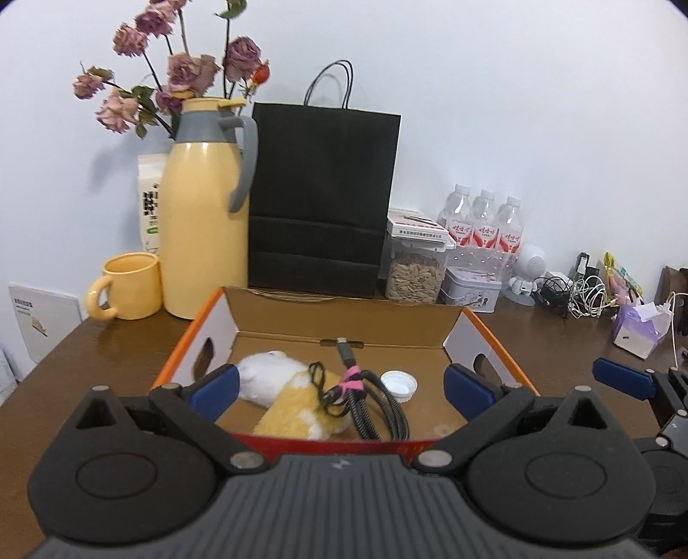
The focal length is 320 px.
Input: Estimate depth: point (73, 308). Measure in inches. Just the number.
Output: 27.7
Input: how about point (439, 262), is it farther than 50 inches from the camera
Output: No.
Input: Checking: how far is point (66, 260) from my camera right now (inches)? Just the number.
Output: 25.7
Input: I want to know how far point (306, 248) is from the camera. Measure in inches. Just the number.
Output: 21.7
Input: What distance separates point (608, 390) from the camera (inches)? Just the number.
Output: 14.1
